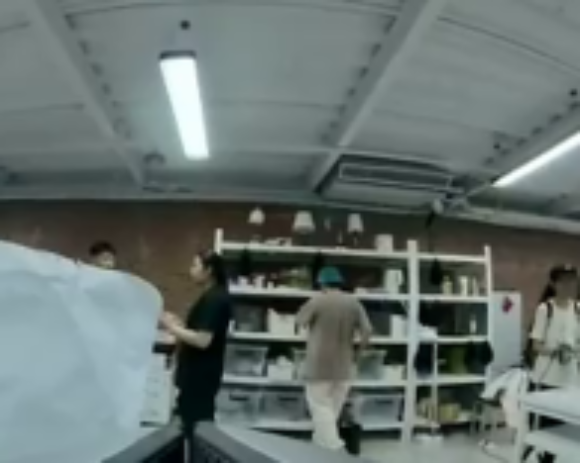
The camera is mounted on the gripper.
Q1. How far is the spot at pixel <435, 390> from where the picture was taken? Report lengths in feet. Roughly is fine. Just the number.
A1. 10

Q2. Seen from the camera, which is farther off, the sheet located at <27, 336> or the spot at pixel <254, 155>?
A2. spot at pixel <254, 155>

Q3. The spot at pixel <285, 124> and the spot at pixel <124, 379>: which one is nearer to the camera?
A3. spot at pixel <124, 379>

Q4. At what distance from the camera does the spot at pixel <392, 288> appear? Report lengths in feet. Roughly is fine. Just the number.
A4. 11

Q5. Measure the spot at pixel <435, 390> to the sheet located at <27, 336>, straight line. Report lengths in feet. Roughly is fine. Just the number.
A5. 12

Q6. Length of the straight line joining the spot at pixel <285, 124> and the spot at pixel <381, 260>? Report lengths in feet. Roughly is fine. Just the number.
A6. 6

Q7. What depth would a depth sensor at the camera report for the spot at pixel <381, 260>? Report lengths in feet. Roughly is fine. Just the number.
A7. 12

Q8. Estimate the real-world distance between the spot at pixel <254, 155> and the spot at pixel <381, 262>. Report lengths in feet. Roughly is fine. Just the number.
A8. 6

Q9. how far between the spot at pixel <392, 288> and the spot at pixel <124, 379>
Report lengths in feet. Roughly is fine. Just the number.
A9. 11

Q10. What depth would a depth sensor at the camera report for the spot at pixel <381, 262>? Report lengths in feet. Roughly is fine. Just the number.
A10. 12

